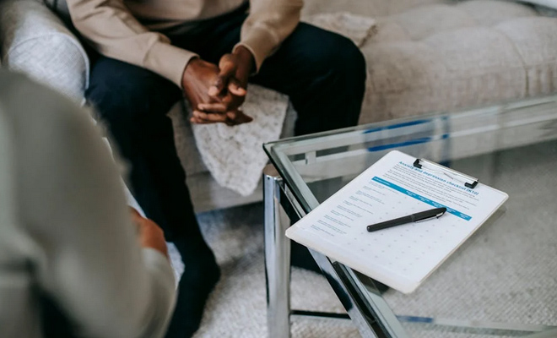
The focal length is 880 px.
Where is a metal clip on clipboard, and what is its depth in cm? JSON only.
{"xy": [446, 171], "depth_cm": 153.5}
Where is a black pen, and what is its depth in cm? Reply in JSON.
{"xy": [408, 219], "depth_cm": 140.0}
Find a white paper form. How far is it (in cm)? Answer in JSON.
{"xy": [391, 203], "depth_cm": 144.6}
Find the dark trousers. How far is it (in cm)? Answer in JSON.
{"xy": [152, 95], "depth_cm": 188.6}
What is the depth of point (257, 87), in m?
2.04
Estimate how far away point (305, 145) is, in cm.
164.0
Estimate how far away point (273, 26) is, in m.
2.04
